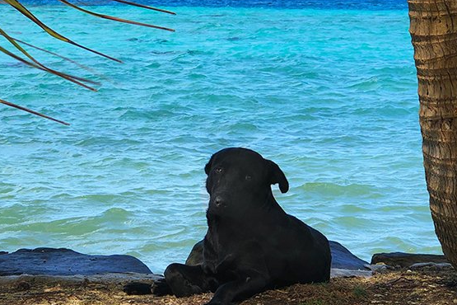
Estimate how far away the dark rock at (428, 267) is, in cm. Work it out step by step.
Endpoints: (408, 268), (452, 266)
Physical size: about 17.0 cm
Size in the image = sqrt((452 - 408)^2 + (268 - 266)^2) = 44 px
Focal length: about 890 px
Depth = focal length * physical size / size in the image = 890 * 17.0 / 44 = 343.9 cm
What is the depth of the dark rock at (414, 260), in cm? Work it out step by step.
Endpoints: (370, 261), (448, 261)
Physical size: about 33.4 cm
Size in the image = 448 - 370 = 78 px
Depth = focal length * physical size / size in the image = 890 * 33.4 / 78 = 381.1 cm
